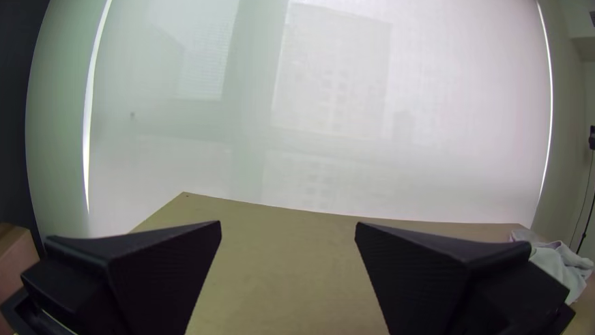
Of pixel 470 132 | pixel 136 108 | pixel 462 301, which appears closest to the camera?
pixel 462 301

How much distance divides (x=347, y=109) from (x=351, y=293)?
420mm

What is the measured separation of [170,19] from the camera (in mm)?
468

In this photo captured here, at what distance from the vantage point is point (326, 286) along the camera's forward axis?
294 millimetres

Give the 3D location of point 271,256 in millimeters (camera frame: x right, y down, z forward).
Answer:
(-40, 142, 356)

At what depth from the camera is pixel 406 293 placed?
6.4 centimetres

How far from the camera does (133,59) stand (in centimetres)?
47.9

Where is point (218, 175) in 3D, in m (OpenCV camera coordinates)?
(-0.196, 0.019, 0.563)

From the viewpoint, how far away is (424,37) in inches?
20.95

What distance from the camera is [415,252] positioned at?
0.205 feet

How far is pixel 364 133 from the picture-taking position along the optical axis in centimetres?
57.1

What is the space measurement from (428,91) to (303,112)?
0.36 metres

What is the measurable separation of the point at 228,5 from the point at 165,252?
0.62 meters

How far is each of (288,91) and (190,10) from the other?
35.1cm

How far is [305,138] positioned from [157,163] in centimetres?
39.0

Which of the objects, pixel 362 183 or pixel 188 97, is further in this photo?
pixel 362 183

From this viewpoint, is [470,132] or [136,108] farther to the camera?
[470,132]

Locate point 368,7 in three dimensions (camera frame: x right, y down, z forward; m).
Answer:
(0.195, -0.431, 0.509)

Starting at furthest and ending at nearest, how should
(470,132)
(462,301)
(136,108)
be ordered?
(470,132) > (136,108) > (462,301)

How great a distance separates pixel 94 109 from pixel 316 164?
0.68 meters

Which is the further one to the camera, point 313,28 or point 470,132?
point 470,132

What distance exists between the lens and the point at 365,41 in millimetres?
528

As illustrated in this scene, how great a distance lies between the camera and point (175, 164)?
1.801 ft
